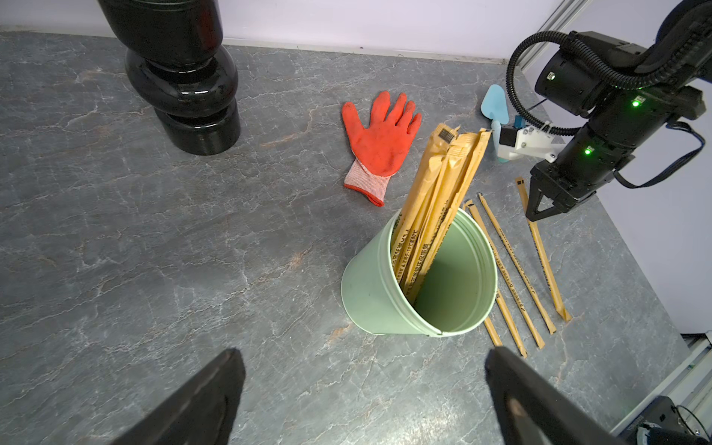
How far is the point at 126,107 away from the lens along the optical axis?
0.336 meters

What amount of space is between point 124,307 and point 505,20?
86.2 centimetres

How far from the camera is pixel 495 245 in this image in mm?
432

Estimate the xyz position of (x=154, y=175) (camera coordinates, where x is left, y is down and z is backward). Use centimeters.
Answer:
(24.9, -5.4, -31.6)

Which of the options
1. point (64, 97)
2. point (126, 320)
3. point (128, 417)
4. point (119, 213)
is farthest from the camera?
point (64, 97)

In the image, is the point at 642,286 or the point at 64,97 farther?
the point at 642,286

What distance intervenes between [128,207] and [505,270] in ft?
1.745

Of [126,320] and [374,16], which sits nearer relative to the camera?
[126,320]

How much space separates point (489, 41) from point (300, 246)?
680 mm

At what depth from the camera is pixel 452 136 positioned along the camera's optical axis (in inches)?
6.78

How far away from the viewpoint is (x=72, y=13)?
355 mm

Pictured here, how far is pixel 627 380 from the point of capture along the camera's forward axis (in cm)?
40.8

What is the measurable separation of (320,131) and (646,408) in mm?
669

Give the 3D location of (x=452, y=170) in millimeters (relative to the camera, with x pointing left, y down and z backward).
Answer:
(-66, -33, -170)

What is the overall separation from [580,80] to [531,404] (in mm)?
323

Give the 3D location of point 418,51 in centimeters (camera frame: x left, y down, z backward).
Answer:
(-14.7, -37.7, -58.8)

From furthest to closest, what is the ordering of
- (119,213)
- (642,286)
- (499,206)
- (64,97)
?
(642,286)
(499,206)
(64,97)
(119,213)

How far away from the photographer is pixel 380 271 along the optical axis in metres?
0.202

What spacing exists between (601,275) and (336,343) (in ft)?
1.724

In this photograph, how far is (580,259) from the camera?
18.80 inches

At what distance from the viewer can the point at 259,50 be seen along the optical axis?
43.4 centimetres

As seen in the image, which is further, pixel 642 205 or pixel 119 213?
pixel 642 205

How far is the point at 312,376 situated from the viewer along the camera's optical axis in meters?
0.287
